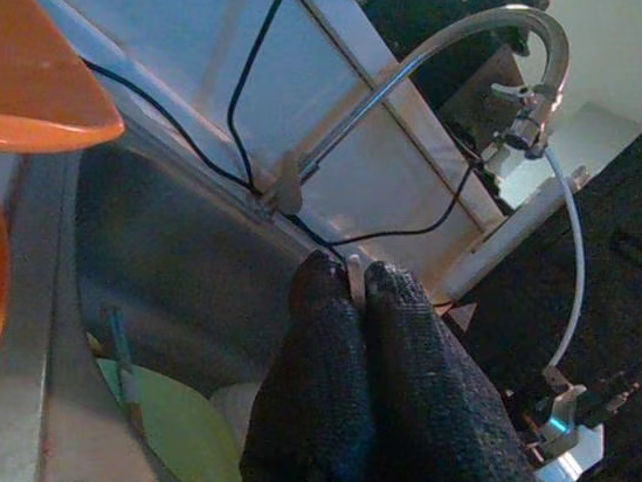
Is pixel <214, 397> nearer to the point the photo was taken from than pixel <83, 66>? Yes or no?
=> no
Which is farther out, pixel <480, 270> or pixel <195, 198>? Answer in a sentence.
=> Pixel <480, 270> lies farther out.
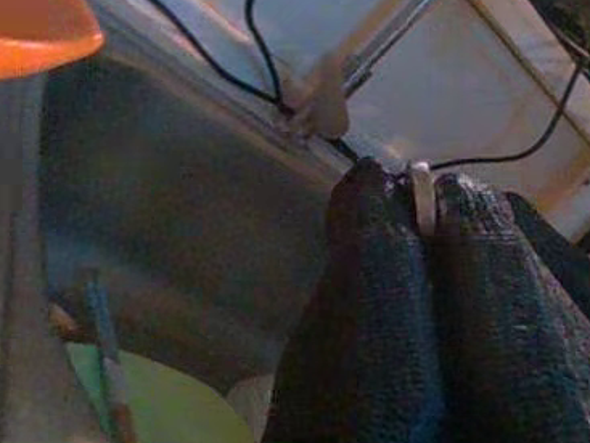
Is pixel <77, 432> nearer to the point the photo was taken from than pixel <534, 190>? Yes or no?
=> yes
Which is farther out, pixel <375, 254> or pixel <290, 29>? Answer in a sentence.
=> Pixel <290, 29> lies farther out.
